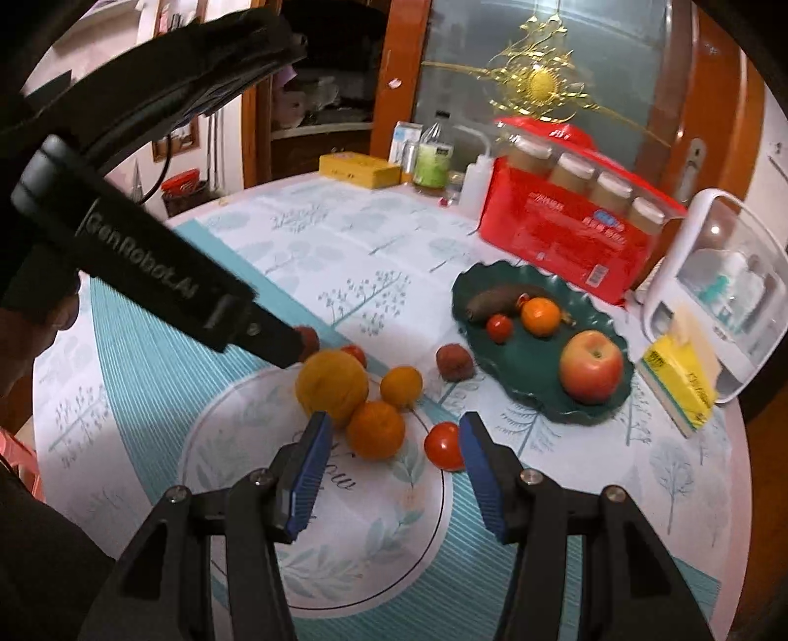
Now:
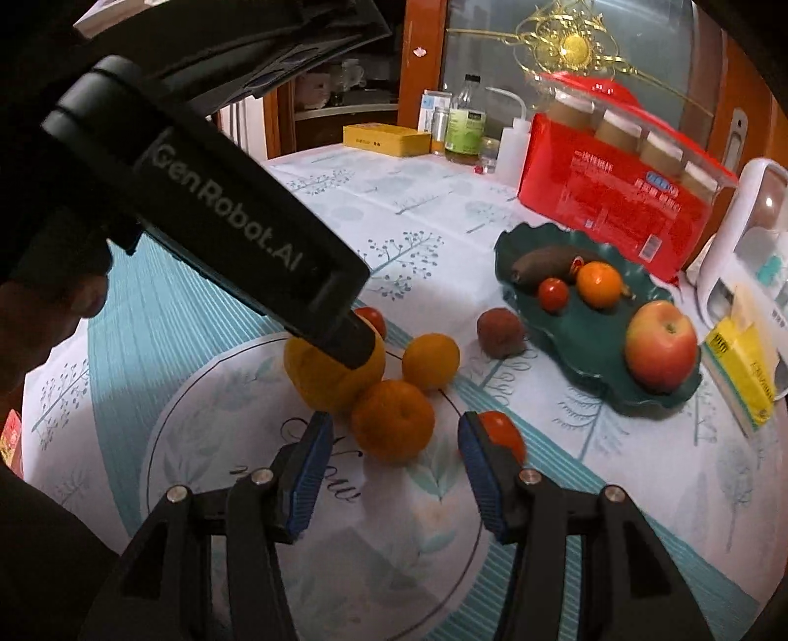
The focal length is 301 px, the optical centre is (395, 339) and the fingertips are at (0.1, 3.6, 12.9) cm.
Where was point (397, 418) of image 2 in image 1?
[378, 427]
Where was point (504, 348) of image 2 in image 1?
[457, 373]
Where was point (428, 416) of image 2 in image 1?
[400, 425]
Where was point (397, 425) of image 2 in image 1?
[378, 432]
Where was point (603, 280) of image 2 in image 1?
[543, 314]
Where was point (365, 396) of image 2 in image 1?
[356, 413]
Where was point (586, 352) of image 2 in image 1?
[524, 374]
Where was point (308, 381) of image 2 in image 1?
[317, 405]
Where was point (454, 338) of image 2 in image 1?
[418, 368]
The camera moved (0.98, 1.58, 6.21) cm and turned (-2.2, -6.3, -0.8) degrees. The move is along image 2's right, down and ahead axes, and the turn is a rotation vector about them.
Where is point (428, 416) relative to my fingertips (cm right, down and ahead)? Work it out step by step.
Match in image 1: (400, 425)
Lens distortion: small
Without the rotation = (400, 425) rotated by (2.2, 6.3, 0.8) degrees = (432, 414)
Parallax in x = 432 − 428 = 4 px, too small to triangulate
Depth by eye ≈ 13.7 cm
Right of the camera = (x − centre x) × depth ÷ focal length = (428 − 395) × 13.7 ÷ 301 = 1.5 cm
Down from the camera = (y − centre y) × depth ÷ focal length = (416 − 339) × 13.7 ÷ 301 = 3.5 cm
From the fingertips = (right, down, depth) − fingertips = (1.5, 3.5, 13.7) − (0.1, 3.6, 12.9) = (1.4, -0.1, 0.8) cm
Would the fingertips close on that exact spot? maybe
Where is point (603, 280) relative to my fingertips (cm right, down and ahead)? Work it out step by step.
Match in image 1: (543, 314)
Lens distortion: too large to triangulate
Depth by eye ≈ 21.3 cm
Right of the camera ≈ 18.1 cm
Down from the camera ≈ -5.1 cm
From the fingertips = (right, down, depth) − fingertips = (18.1, -5.1, 21.3) − (0.1, 3.6, 12.9) = (18.0, -8.7, 8.4) cm
Would the fingertips close on that exact spot? no
